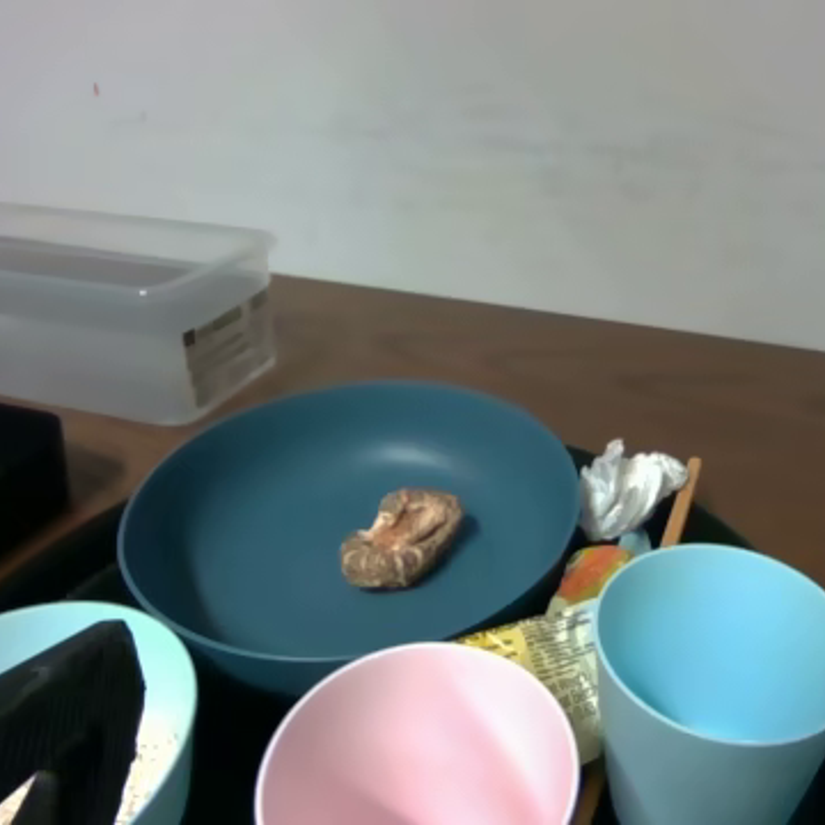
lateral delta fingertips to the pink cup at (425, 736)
left by 2.7 centimeters
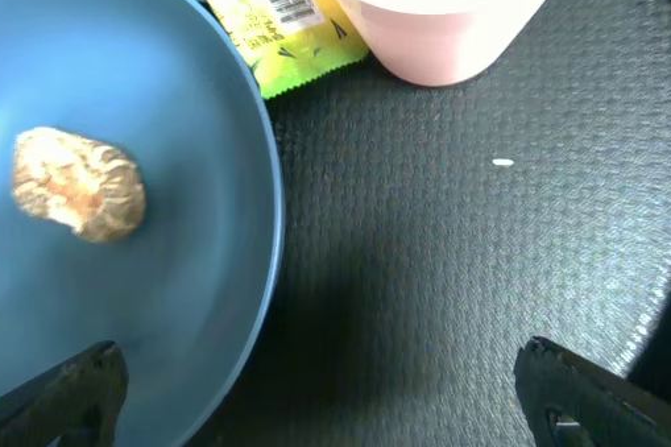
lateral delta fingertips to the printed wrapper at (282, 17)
left by 1.4 centimeters
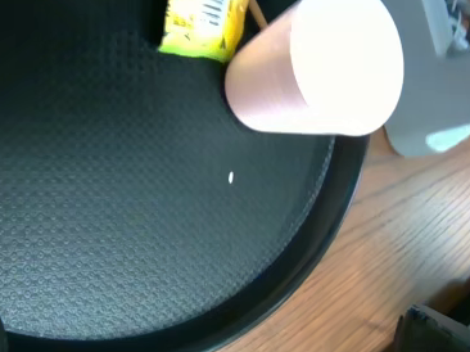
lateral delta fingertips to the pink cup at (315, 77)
right by 5.4 centimeters
